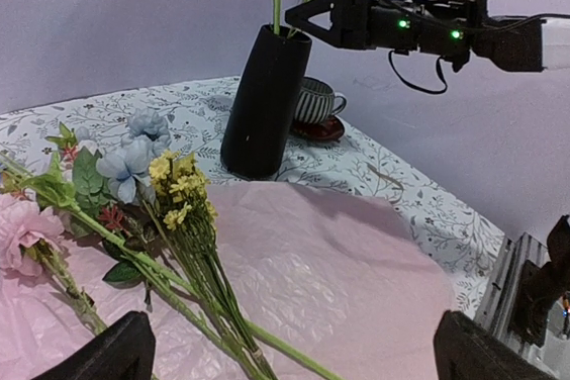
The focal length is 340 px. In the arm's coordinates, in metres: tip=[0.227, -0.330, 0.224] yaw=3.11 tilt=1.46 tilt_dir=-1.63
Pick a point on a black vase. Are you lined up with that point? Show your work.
Black vase: at (263, 109)
Going straight down, the gripper lands: below the picture
Offset right in the picture ≈ -0.014 m
Offset up in the picture ≈ 0.365 m
Picture right, in the arm's axes = (cos(yaw), sin(yaw)) = (cos(3.11), sin(3.11)) = (-1.000, 0.032)
Picture up, in the arm's axes = (-sin(yaw), cos(yaw)) = (-0.032, -1.000)
Move = offset right · picture right + offset up · picture up = -0.014 · (-1.000, 0.032) + 0.365 · (-0.032, -1.000) = (0.002, -0.365) m
Goal = tip + move = (0.227, -0.330) + (0.002, -0.365) = (0.229, -0.695) m
Length of the move = √(0.002² + (-0.365)²) = 0.365 m
Lined up (within 0.02 m)? 0.365 ≥ 0.02, so no
